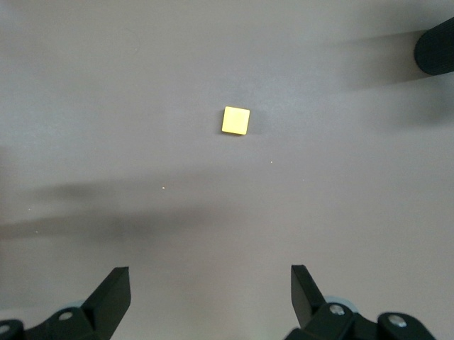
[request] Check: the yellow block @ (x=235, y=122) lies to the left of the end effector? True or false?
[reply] false
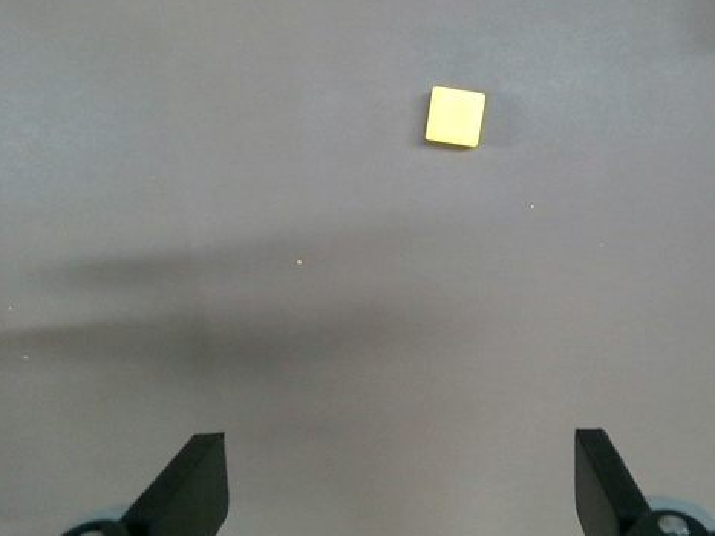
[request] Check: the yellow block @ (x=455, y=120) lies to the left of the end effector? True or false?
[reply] false
